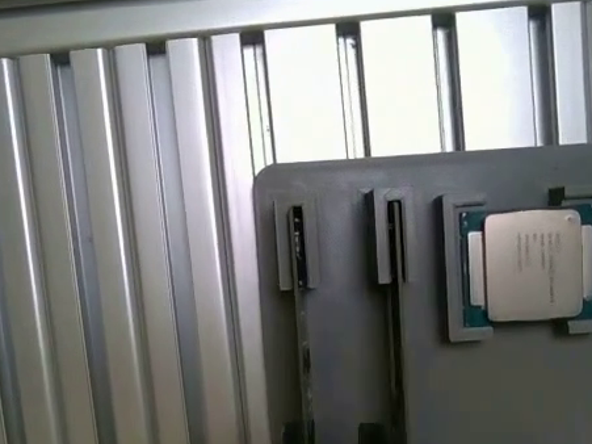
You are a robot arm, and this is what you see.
[request] 7 cm of clearance, enough for the processor chip?
[reply] Yes.
[request] Depth reading at the processor chip?
[reply] ~19.6 cm.
